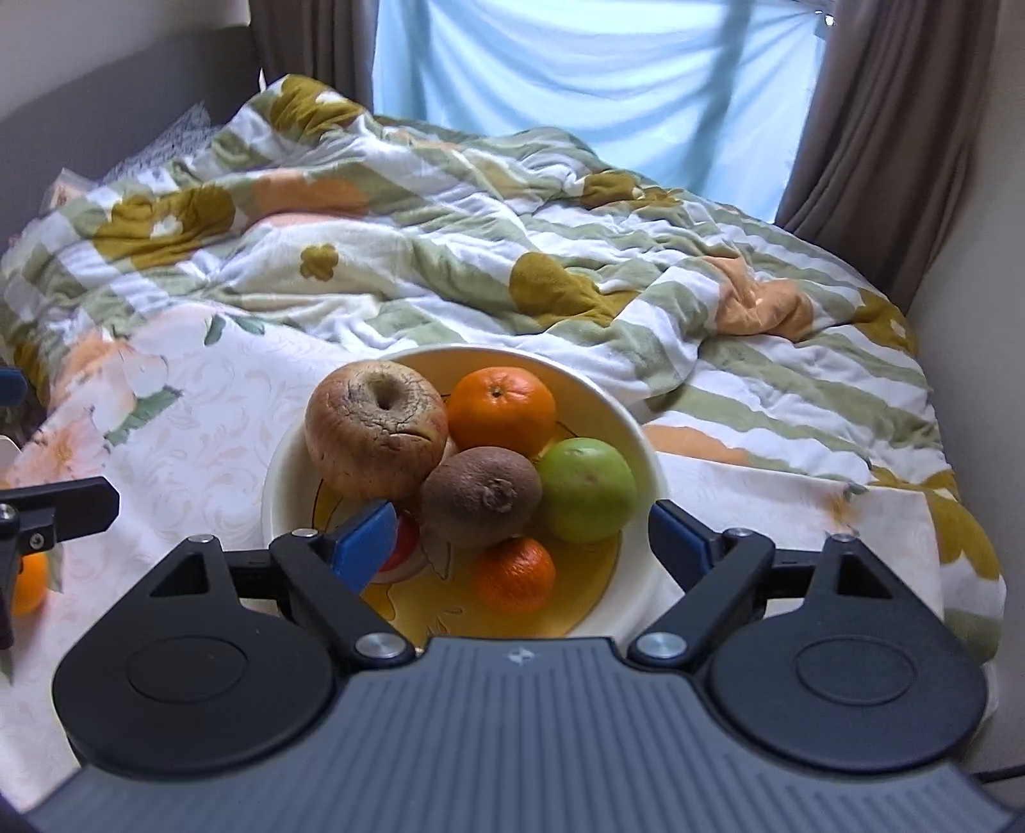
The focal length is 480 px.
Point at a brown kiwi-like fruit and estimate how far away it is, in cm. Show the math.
Pixel: (482, 496)
Edges: (421, 497), (541, 497)
Span in the image = 541 - 421 = 120 px
Real span ≈ 5.0 cm
Depth = focal length · real span / span in the image = 480 · 5.0 / 120 = 20.0 cm
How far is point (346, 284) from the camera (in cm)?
64.8
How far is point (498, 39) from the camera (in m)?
1.103
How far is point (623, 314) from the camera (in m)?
0.581
